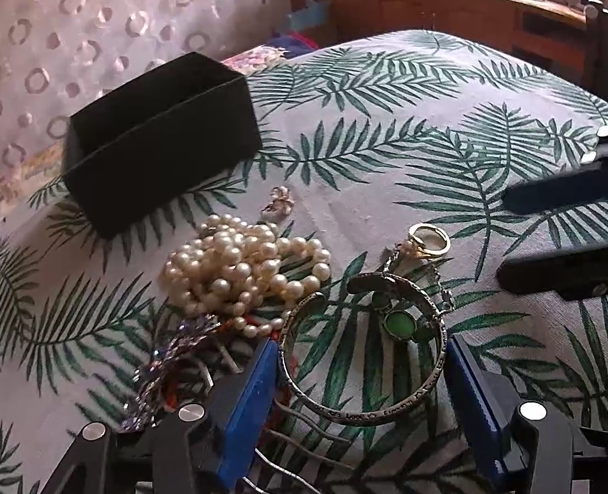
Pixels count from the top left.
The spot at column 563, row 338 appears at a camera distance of 11.4 centimeters.
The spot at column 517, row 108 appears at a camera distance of 23.4 centimeters.
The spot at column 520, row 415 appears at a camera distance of 6.3 centimeters.
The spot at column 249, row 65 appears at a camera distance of 119.9 centimeters.
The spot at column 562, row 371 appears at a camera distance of 10.5 centimeters.
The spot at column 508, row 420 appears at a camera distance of 6.6 centimeters.
